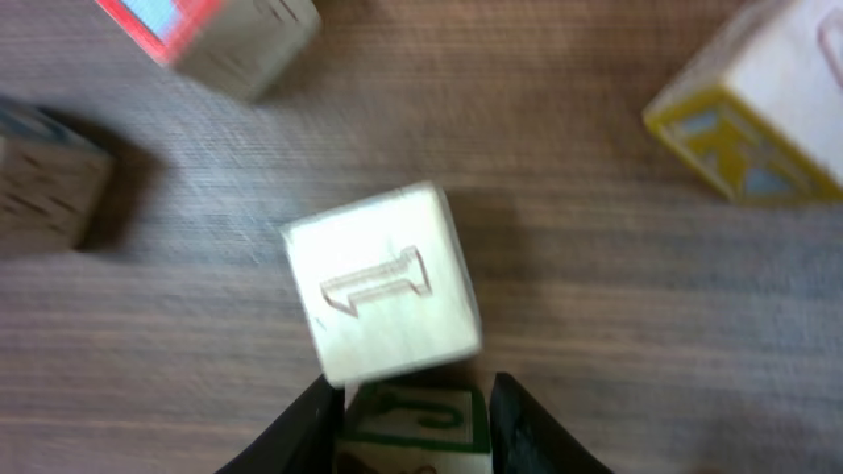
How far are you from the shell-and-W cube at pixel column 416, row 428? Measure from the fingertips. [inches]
About 0.5 inches straight-line.
